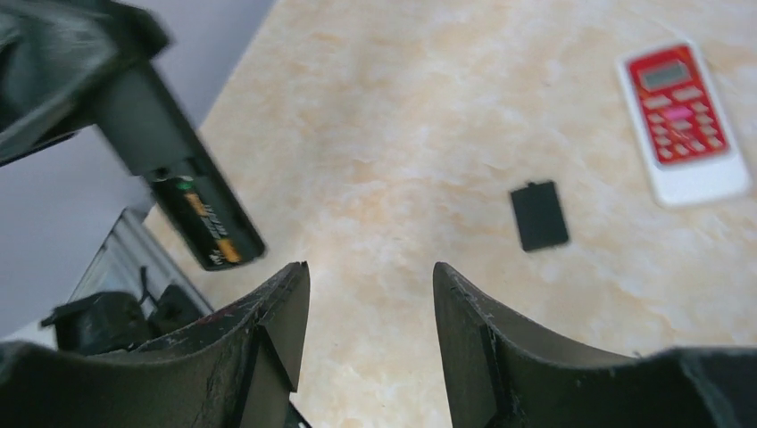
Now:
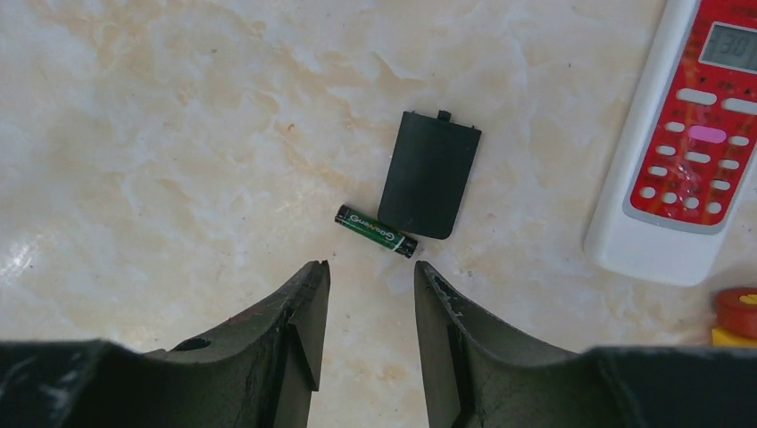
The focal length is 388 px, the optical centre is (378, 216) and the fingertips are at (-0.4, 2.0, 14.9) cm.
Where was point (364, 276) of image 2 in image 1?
[526, 278]
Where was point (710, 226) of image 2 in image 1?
[724, 153]
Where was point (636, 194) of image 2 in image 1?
[661, 158]
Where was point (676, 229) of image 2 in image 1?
[702, 164]
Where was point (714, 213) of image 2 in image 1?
[720, 145]
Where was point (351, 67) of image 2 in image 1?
[476, 175]
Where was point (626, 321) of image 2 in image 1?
[731, 240]
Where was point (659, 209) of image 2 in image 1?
[682, 159]
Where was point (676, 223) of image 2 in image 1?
[699, 161]
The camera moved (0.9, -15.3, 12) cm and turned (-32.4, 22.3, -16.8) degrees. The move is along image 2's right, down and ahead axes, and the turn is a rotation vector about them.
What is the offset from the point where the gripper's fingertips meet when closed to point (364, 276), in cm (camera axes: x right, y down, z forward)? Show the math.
In image 1: (526, 278)
Lens distortion: small
Corrected for the turn = (526, 278) rotated by (32.4, -22.3, 16.8) degrees = (379, 71)
Parallax in y = 71 - 276 = -205 px
Pixels from centre = 71 - 216 = -145 px
Depth = (focal length · move down - pixels from centre · move ahead) / parallax = (388 · (-15.3) - (-145) · 12) / (-205) = (-5936.4 - (-1740)) / (-205) = -4196.4 / (-205) = 20.5 cm
Right of the camera = (x - centre x) · depth / focal length = (364 - 378) · 20.5 / 388 = -0.7 cm
Down from the camera = (y - centre y) · depth / focal length = (276 - 216) · 20.5 / 388 = 3.2 cm
From the fingertips = (right, down, depth) - fingertips = (-0.7, 3.2, 20.5) - (-0.4, 2.0, 14.9) = (-0.3, 1.2, 5.6) cm
Would the fingertips close on that exact spot? no
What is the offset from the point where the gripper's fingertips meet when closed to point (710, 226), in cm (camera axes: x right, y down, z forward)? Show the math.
In image 1: (724, 153)
Lens distortion: small
Corrected for the turn = (724, 153) rotated by (32.4, -22.3, 16.8) degrees = (584, 18)
Parallax in y = 18 - 226 = -208 px
Pixels from centre = 18 - 216 = -198 px
Depth = (focal length · move down - pixels from centre · move ahead) / parallax = (388 · (-15.3) - (-198) · 12) / (-208) = (-5936.4 - (-2376)) / (-208) = -3560.4 / (-208) = 17.1 cm
Right of the camera ≈ 14.9 cm
Down from the camera ≈ 0.5 cm
From the fingertips = (right, down, depth) - fingertips = (14.9, 0.5, 17.1) - (-0.4, 2.0, 14.9) = (15.3, -1.5, 2.2) cm
Would the fingertips close on that exact spot? no
